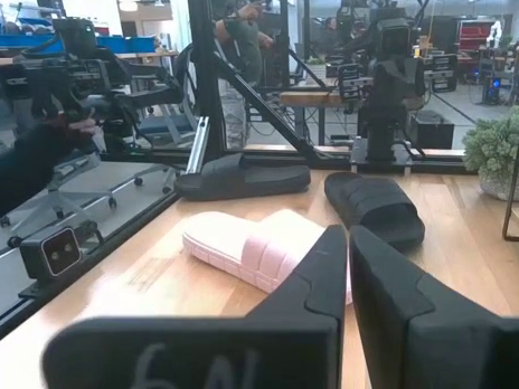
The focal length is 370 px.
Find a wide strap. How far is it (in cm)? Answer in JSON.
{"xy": [375, 195], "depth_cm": 48.5}
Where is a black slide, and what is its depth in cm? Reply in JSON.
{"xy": [230, 180], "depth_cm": 60.6}
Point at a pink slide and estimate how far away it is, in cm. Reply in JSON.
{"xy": [255, 249], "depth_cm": 37.3}
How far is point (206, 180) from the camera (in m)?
0.603
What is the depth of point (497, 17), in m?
3.859
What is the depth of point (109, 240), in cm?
47.4
